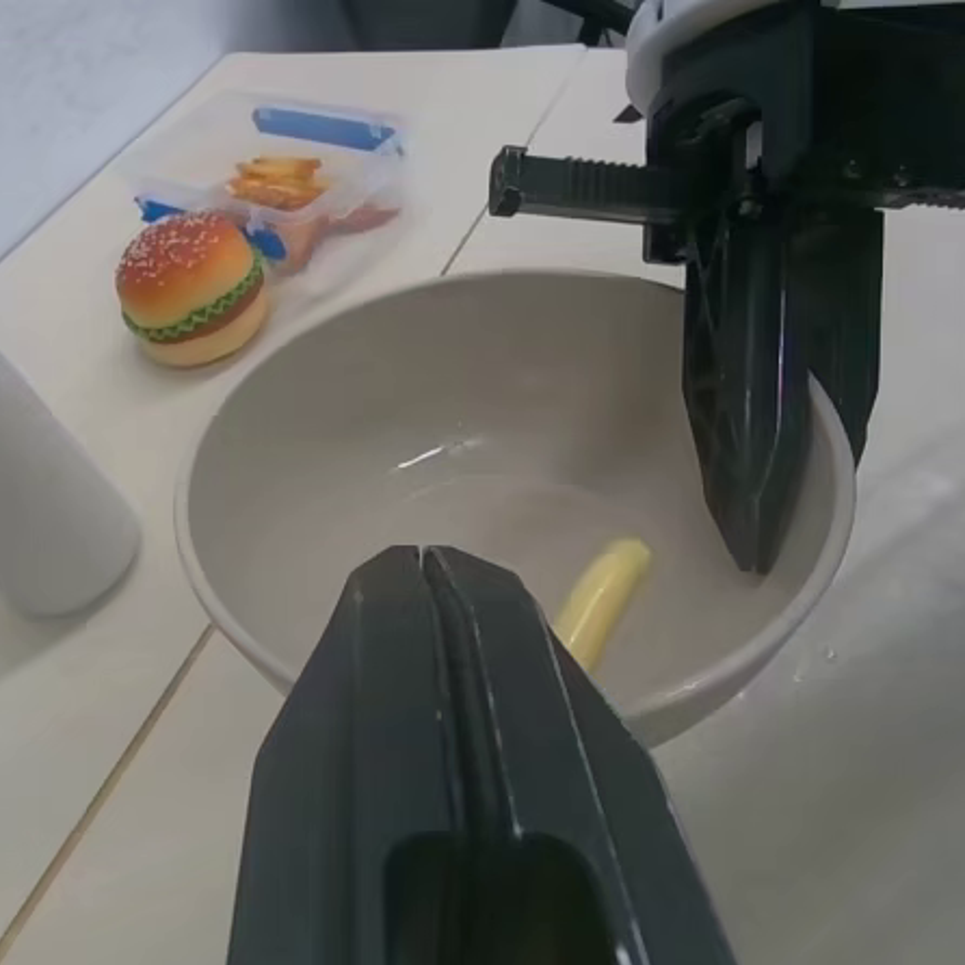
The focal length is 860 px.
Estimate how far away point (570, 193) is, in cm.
18.9
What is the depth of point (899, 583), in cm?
34.8
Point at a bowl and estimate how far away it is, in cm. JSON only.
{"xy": [496, 416], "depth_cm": 23.7}
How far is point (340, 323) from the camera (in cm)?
22.7
